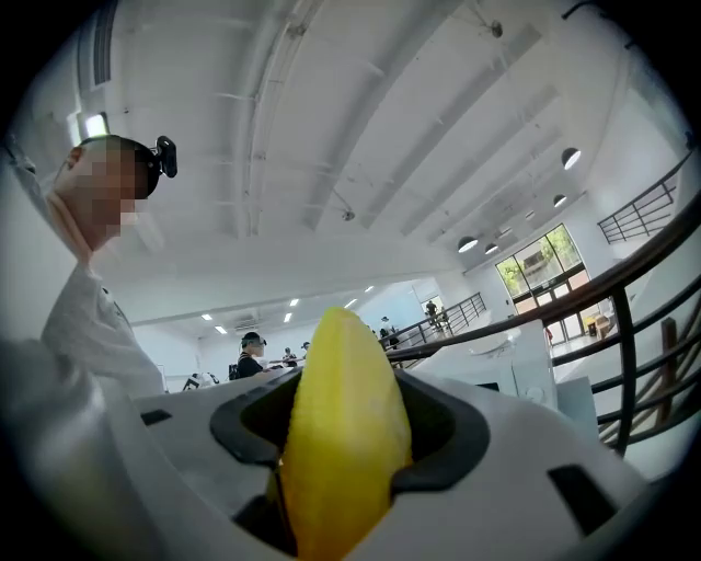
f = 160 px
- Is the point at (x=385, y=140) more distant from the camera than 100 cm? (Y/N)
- Y
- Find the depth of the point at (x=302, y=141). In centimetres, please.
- 178.1 cm, roughly.
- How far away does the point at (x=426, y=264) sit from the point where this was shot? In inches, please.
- Close to 193.5 in.
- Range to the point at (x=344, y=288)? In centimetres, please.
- It's 326.5 cm away.
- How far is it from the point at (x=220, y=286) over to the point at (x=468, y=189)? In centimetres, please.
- The distance is about 596.4 cm.
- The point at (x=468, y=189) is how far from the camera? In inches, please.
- 138.5 in or so.
